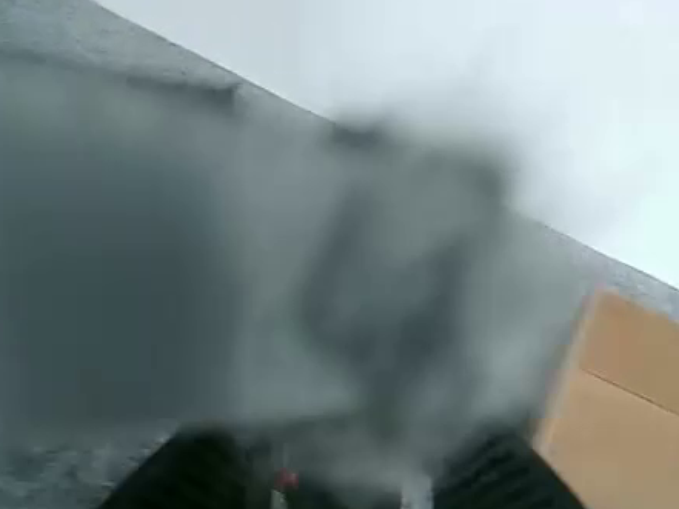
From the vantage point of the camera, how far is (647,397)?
0.33 meters

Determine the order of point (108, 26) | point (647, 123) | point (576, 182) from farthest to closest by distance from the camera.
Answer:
1. point (108, 26)
2. point (576, 182)
3. point (647, 123)

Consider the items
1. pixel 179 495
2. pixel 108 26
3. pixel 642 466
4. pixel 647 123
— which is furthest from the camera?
pixel 108 26

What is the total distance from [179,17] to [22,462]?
0.46m

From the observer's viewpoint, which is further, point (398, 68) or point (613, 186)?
point (398, 68)

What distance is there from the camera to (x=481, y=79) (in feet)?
1.54

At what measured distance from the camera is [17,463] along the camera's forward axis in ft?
0.79

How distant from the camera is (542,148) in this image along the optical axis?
0.46m

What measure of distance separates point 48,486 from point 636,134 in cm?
37.2

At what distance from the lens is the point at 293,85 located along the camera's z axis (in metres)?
0.56

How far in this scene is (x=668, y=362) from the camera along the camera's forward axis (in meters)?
0.32

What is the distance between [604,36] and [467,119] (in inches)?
4.26

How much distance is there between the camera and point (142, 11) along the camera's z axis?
629 mm

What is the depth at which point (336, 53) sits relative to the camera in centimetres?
53.0

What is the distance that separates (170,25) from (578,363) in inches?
18.09

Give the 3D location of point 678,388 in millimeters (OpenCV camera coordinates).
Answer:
(163, 64, 325)

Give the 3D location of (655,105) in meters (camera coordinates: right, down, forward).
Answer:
(0.193, -0.092, 0.413)

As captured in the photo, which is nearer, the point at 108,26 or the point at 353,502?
the point at 353,502

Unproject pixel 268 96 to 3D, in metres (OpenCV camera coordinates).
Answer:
(-0.057, -0.128, 0.565)

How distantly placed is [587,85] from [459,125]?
0.10m

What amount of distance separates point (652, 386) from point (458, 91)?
24.7 cm

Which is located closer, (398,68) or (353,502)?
(353,502)

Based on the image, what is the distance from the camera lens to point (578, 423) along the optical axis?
0.31 metres
